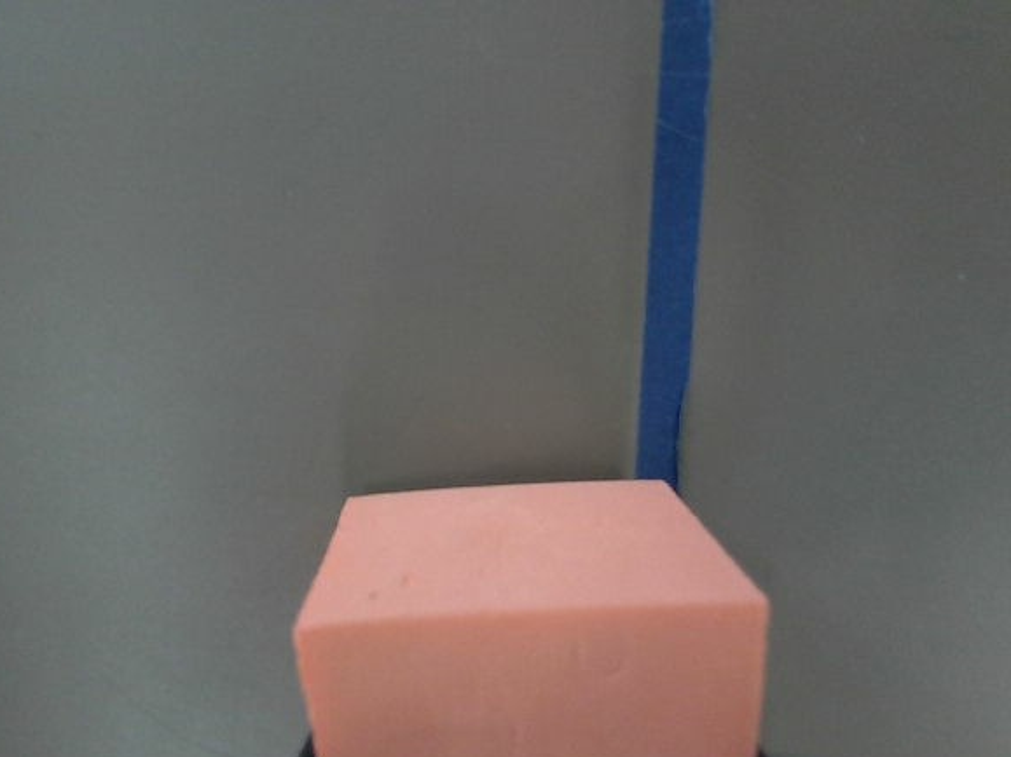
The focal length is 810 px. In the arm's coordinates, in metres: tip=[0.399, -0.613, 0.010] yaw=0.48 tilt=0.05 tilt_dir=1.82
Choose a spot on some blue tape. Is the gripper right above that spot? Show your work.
Blue tape: pixel (671, 286)
Spot straight below the gripper: (511, 687)
Gap right in the image ≈ 0.033 m
Gap up in the image ≈ 0.084 m
Image right, in the arm's axes = (cos(yaw), sin(yaw)) = (cos(0.48), sin(0.48)) = (0.887, 0.462)
Image up, in the arm's axes = (-sin(yaw), cos(yaw)) = (-0.462, 0.887)
Move = gap right × image right + gap up × image up = 0.033 × (0.887, 0.462) + 0.084 × (-0.462, 0.887) = (-0.010, 0.090) m
Goal = tip + move = (0.399, -0.613) + (-0.010, 0.090) = (0.389, -0.523) m
Distance to move = √((-0.010)² + 0.090²) = 0.091 m
Lined up (within 0.02 m)? 0.091 ≥ 0.02, so no
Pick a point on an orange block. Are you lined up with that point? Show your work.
Orange block: pixel (531, 658)
Spot straight below the gripper: (511, 687)
Gap right in the image ≈ -0.001 m
Gap up in the image ≈ 0.030 m
Image right, in the arm's axes = (cos(yaw), sin(yaw)) = (cos(0.48), sin(0.48)) = (0.887, 0.462)
Image up, in the arm's axes = (-sin(yaw), cos(yaw)) = (-0.462, 0.887)
Move = gap right × image right + gap up × image up = -0.001 × (0.887, 0.462) + 0.030 × (-0.462, 0.887) = (-0.015, 0.026) m
Goal = tip + move = (0.399, -0.613) + (-0.015, 0.026) = (0.384, -0.587) m
Distance to move = √((-0.015)² + 0.026²) = 0.030 m
Lined up (within 0.02 m)? 0.030 ≥ 0.02, so no
